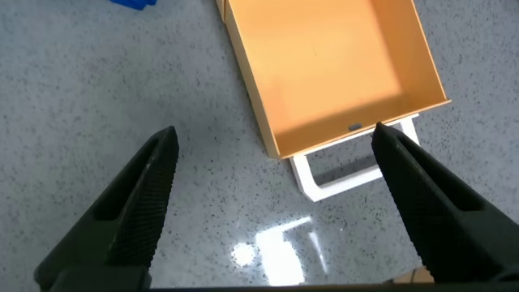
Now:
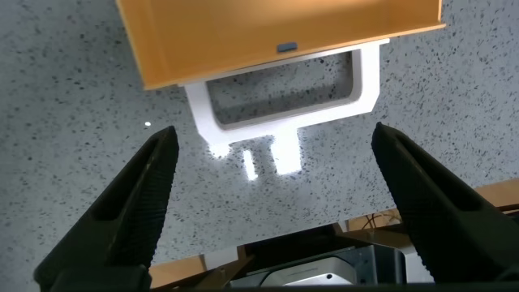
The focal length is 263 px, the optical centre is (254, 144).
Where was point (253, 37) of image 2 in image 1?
[324, 126]
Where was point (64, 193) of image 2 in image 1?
[192, 261]
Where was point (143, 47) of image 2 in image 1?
[270, 136]
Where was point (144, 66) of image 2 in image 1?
[277, 146]
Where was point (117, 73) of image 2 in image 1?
[237, 160]
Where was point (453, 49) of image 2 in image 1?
[456, 117]
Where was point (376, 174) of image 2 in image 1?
hidden
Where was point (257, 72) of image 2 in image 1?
[330, 149]
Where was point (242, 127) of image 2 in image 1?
[333, 185]
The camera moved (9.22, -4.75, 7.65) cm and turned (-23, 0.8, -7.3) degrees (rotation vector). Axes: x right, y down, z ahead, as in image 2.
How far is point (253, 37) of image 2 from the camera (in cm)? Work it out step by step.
Same point in image 1: (324, 126)
Lens distortion: small
With the camera's turn undone = (324, 126) rotated by (23, -0.8, 7.3) degrees = (337, 22)
Shift in x = 337 - 253 = 84 px
Pixels from centre = 337 - 254 = 83 px
Depth = (focal length · move right - pixels from centre · move ahead) / shift = (263 · 9.22 - 83 · 7.65) / 84 = (2424.86 - 634.95) / 84 = 1789.91 / 84 = 21.3 cm
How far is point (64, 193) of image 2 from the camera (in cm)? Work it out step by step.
Same point in image 1: (192, 261)
Lens distortion: small
With the camera's turn undone = (192, 261) rotated by (23, -0.8, 7.3) degrees = (186, 141)
Shift in x = 186 - 64 = 122 px
Pixels from centre = 186 - 254 = -68 px
Depth = (focal length · move right - pixels from centre · move ahead) / shift = (263 · 9.22 - (-68) · 7.65) / 122 = (2424.86 - (-520.2)) / 122 = 2945.06 / 122 = 24.1 cm
